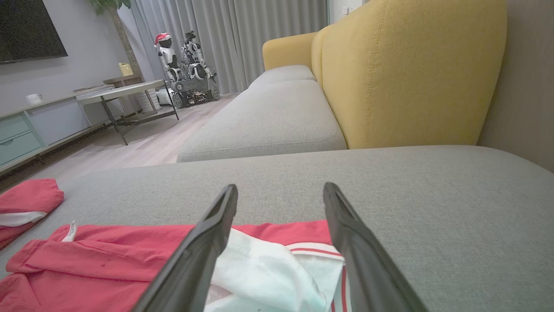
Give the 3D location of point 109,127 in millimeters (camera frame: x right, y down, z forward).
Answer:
(-2183, -600, 2710)

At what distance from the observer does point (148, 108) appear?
3103mm

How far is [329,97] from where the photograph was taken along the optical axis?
1016 millimetres

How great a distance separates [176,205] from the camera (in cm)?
34.4

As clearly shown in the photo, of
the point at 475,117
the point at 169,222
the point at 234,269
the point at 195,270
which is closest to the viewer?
the point at 195,270

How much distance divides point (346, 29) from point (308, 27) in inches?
120.53

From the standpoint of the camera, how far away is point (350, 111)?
61.0cm

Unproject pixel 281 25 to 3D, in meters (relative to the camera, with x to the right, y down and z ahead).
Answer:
(0.066, -2.233, 3.178)

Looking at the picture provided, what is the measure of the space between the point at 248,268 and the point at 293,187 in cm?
17.0

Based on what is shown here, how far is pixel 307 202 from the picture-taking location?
30.5cm

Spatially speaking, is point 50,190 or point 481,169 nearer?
point 481,169

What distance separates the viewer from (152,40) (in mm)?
3401

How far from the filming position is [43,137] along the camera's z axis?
1.757m

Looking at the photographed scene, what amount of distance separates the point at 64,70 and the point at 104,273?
3111 mm

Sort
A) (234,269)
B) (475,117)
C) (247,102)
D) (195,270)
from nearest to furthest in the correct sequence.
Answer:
(195,270), (234,269), (475,117), (247,102)

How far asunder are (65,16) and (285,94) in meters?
2.950

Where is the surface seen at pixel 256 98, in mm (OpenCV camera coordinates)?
(-109, -382, 1081)

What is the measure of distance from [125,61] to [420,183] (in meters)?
3.921

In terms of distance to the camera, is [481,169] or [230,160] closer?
[481,169]

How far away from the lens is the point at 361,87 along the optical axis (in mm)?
522

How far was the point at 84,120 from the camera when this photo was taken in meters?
2.131

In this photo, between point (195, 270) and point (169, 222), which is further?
point (169, 222)

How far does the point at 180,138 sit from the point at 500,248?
2.089m
